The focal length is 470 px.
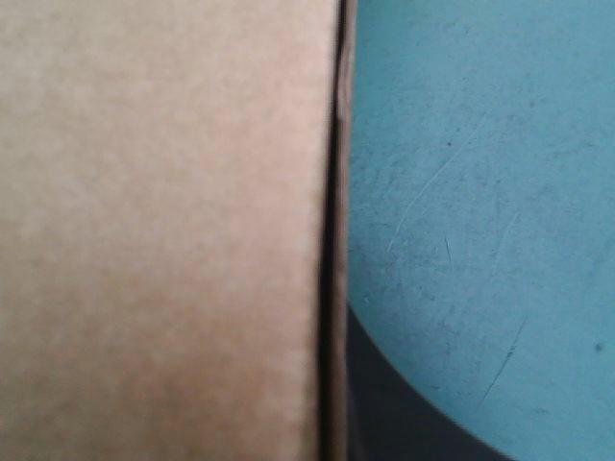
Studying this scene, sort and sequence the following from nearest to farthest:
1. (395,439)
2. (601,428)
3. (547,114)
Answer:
(395,439) < (601,428) < (547,114)

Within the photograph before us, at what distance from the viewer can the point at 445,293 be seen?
0.735ft

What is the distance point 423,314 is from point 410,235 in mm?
38

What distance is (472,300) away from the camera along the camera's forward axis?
222 millimetres

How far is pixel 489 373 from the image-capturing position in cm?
21.2

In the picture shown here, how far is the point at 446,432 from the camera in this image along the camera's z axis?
68mm

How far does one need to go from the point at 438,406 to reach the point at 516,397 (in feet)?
0.110

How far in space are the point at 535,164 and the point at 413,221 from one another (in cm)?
6.6

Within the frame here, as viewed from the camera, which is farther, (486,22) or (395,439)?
(486,22)

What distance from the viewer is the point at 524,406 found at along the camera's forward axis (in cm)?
20.6

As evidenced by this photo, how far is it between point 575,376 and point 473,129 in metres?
0.123

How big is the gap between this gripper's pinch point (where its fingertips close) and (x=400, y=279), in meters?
0.115

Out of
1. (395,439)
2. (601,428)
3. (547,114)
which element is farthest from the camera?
(547,114)

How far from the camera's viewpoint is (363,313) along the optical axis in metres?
0.227

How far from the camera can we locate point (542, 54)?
0.821 ft

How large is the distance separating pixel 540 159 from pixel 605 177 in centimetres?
3.0

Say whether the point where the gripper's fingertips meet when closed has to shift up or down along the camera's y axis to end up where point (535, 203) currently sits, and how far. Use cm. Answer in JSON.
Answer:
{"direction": "up", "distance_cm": 3.5}

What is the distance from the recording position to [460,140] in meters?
0.244

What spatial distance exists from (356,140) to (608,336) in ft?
0.479

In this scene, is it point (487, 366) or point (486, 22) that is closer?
point (487, 366)

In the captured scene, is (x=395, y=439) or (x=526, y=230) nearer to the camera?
(x=395, y=439)

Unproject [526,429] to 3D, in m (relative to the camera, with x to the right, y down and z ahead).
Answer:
(0.094, 0.094, 0.204)

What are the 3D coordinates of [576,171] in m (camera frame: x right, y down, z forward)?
(0.130, -0.018, 0.231)

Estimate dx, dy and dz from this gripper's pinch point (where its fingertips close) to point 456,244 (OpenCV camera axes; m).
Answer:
(0.071, -0.015, 0.107)

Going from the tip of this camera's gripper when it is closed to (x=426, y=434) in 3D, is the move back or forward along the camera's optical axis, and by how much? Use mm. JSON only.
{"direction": "back", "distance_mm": 56}

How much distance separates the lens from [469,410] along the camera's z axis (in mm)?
209

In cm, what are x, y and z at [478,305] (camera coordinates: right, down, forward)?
(7.9, 4.5, 22.0)
